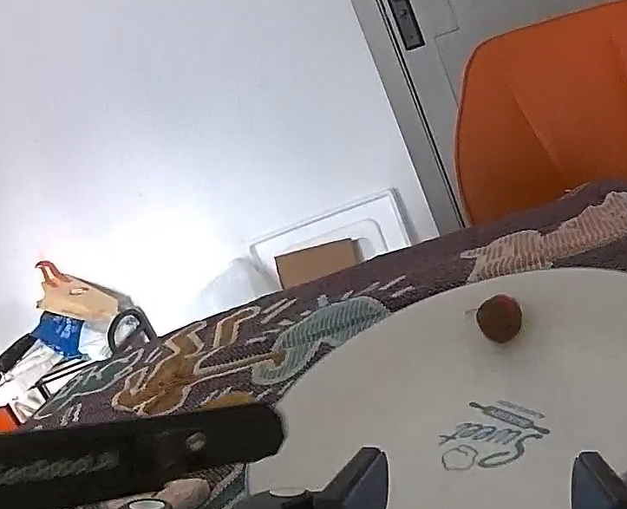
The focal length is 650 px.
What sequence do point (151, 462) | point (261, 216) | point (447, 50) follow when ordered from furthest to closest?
point (261, 216) > point (447, 50) > point (151, 462)

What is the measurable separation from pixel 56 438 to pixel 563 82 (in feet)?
2.47

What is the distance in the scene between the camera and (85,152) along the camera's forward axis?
6.521 feet

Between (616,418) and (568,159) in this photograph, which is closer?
(616,418)

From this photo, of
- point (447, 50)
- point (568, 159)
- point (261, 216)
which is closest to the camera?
point (568, 159)

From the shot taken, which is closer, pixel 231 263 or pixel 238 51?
pixel 238 51

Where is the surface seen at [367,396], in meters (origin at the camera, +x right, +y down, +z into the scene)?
(0.027, 0.073, 0.330)

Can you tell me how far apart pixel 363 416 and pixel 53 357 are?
77.11 inches

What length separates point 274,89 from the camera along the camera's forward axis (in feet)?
5.84

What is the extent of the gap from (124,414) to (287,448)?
0.27 m

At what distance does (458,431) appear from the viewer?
0.29m

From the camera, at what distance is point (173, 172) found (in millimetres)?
1936

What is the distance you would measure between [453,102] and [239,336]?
4.190 feet

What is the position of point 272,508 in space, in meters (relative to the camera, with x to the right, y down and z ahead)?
(-0.007, 0.037, 0.091)

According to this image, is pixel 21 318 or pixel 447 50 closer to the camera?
pixel 447 50

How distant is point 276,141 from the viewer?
1828 millimetres

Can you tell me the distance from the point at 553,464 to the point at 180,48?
5.843 ft

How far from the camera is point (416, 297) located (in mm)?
457

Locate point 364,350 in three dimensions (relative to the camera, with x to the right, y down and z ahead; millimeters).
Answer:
(27, 52, 350)

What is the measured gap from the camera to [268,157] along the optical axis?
185.2 centimetres

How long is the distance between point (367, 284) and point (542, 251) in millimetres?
159

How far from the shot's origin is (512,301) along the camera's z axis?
0.32m

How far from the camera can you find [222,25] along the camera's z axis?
1.76 m
